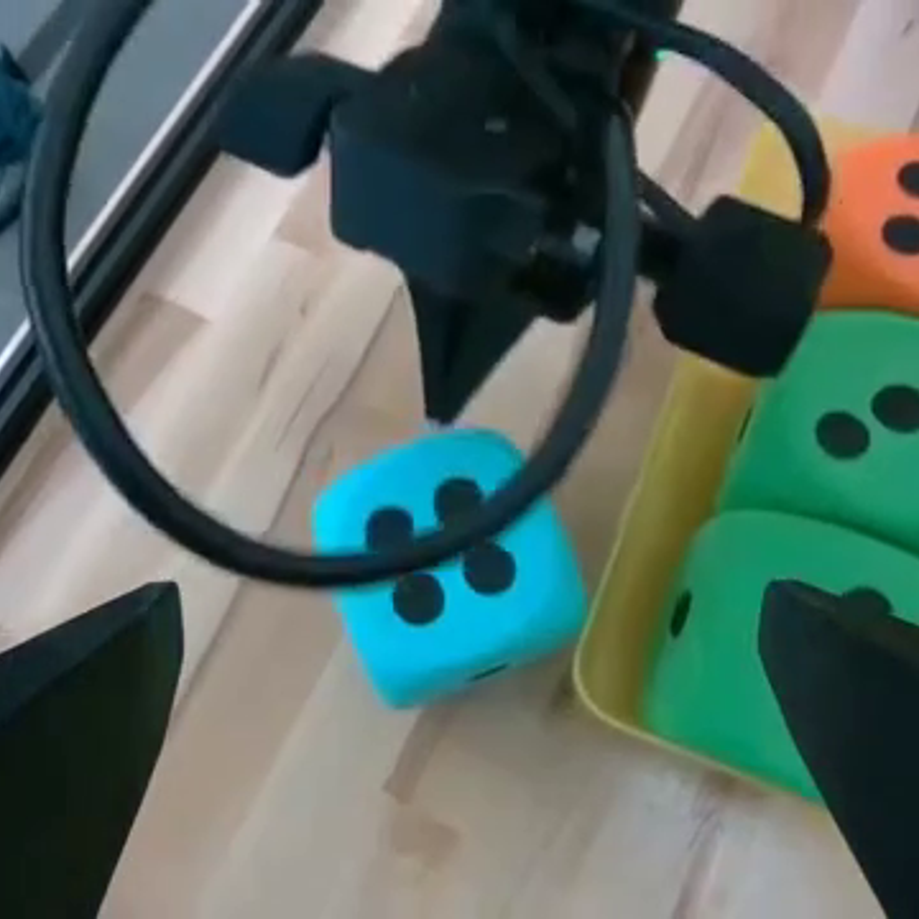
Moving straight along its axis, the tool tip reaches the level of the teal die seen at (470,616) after 5.5 inches.
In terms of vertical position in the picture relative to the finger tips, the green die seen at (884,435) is further up.
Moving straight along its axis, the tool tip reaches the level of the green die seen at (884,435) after 6.2 inches.
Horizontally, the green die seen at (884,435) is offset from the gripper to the right.
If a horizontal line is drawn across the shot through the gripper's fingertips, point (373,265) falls above it.
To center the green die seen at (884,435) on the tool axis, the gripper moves 5.8 inches right and 1.0 inches down.
